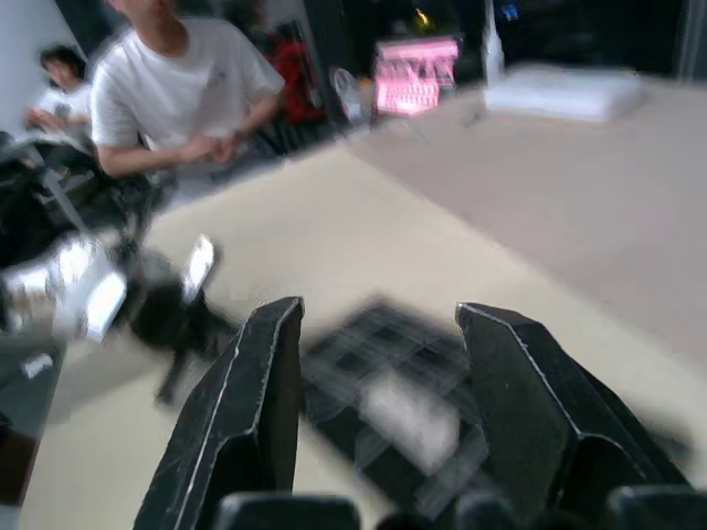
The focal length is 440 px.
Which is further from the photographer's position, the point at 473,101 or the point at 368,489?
the point at 473,101

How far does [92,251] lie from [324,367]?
169mm

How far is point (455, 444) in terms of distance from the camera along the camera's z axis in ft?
0.73

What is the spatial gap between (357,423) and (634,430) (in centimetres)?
20.4

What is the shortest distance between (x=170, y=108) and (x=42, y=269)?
767mm

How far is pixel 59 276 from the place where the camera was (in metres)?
0.28

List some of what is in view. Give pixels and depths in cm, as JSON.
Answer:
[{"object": "white shirt", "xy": [177, 93], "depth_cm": 96.2}]

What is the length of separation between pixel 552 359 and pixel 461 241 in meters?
0.34

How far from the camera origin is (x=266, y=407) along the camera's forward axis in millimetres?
63

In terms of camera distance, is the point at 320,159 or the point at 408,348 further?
the point at 320,159

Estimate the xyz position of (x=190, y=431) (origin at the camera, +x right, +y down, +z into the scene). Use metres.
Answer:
(-0.022, 0.023, 0.061)

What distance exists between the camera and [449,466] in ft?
0.70

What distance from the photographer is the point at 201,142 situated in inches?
39.77

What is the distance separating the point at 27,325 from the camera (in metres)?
0.34

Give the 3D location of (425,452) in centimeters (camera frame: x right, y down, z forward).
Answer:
(4.0, 9.8, 22.5)

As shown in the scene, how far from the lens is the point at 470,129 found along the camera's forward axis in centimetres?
64.0

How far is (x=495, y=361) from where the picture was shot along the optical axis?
8.3 cm

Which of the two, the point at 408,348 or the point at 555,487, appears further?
the point at 408,348
